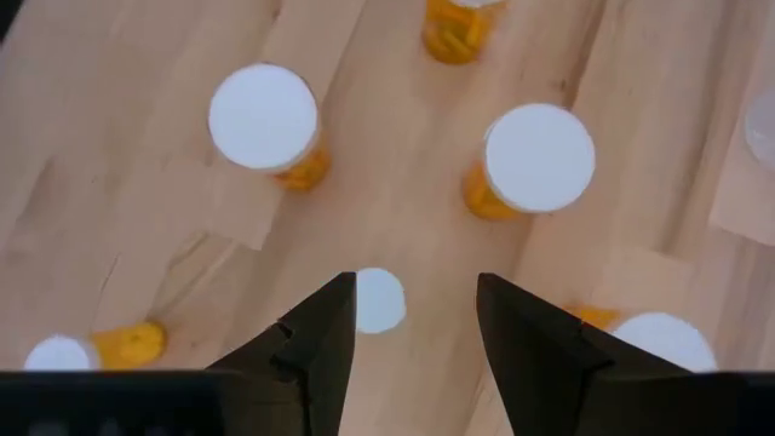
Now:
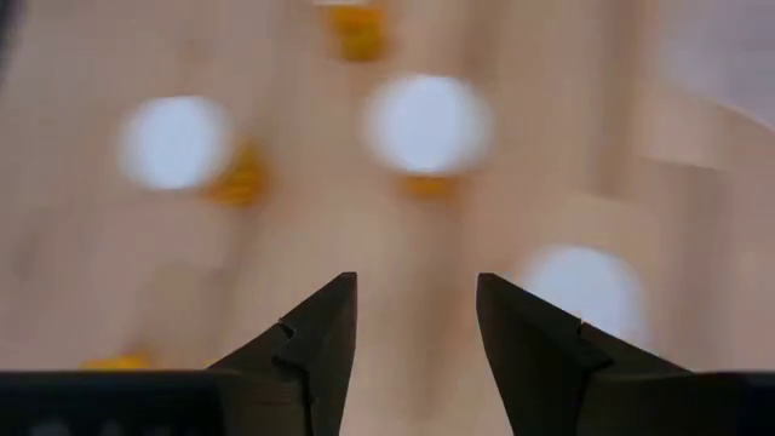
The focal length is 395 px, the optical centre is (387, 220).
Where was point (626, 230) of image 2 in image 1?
[675, 289]
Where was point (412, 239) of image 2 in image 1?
[464, 257]
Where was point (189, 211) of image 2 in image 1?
[232, 182]
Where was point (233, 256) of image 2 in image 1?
[273, 239]
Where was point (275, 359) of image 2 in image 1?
on the gripper
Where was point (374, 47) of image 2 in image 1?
[461, 50]
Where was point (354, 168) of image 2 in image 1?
[417, 173]
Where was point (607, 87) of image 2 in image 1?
[684, 144]
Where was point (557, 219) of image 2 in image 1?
[611, 266]
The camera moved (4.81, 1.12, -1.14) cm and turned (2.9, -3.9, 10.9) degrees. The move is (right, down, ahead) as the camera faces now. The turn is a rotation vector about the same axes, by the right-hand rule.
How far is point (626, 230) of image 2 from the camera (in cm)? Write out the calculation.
In image 1: (675, 289)
Lens distortion: small
With the camera's turn undone = (675, 289) rotated by (-2.9, 3.9, -10.9) degrees = (731, 252)
Shift in x = 731 - 626 = 105 px
Pixels from centre = 731 - 387 = 344 px
Depth = (focal length * move right - pixels from centre * move ahead) / shift = (395 * 4.81 - 344 * (-1.14)) / 105 = (1899.95 - (-392.16)) / 105 = 2292.11 / 105 = 21.8 cm
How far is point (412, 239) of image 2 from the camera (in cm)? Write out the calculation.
In image 1: (464, 257)
Lens distortion: small
With the camera's turn undone = (464, 257) rotated by (-2.9, 3.9, -10.9) degrees = (500, 260)
Shift in x = 500 - 412 = 88 px
Pixels from centre = 500 - 387 = 113 px
Depth = (focal length * move right - pixels from centre * move ahead) / shift = (395 * 4.81 - 113 * (-1.14)) / 88 = (1899.95 - (-128.82)) / 88 = 2028.77 / 88 = 23.1 cm
